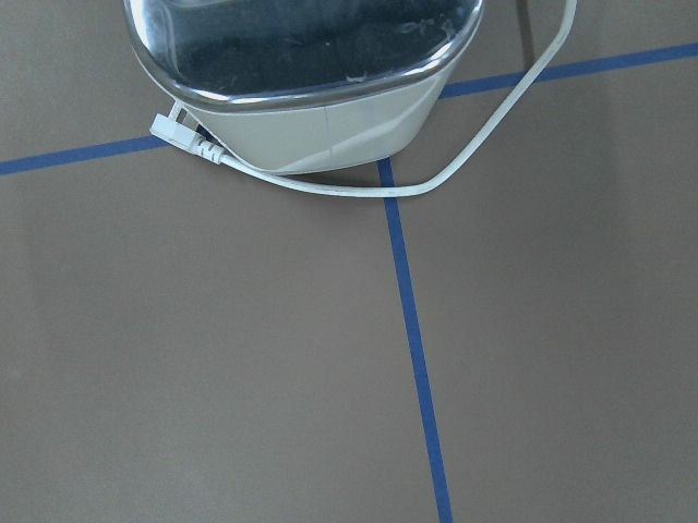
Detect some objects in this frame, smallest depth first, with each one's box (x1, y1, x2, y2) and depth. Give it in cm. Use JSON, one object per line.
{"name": "white plastic appliance", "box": [124, 0, 576, 197], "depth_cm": 20.5}
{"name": "white power cable", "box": [152, 0, 577, 198], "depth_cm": 35.7}

